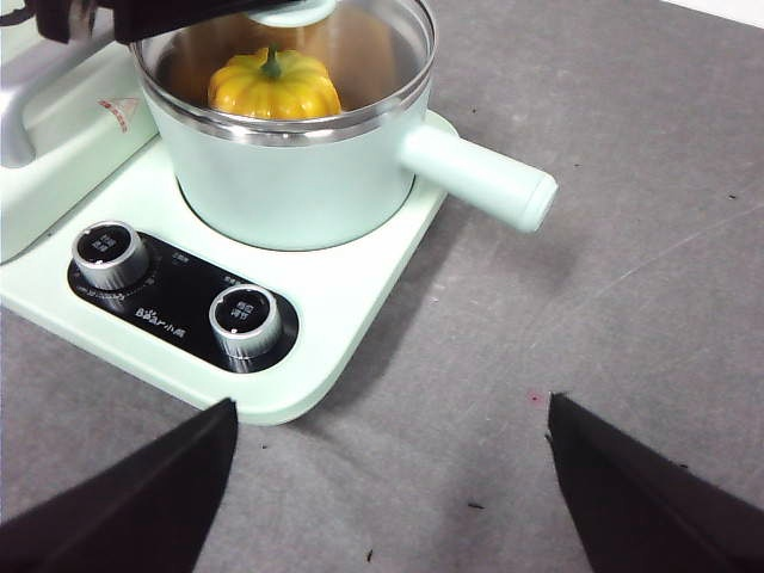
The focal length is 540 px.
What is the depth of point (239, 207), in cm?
28.9
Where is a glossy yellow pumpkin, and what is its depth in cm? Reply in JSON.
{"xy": [269, 84], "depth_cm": 32.1}
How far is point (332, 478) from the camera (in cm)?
29.8
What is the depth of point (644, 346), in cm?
35.9
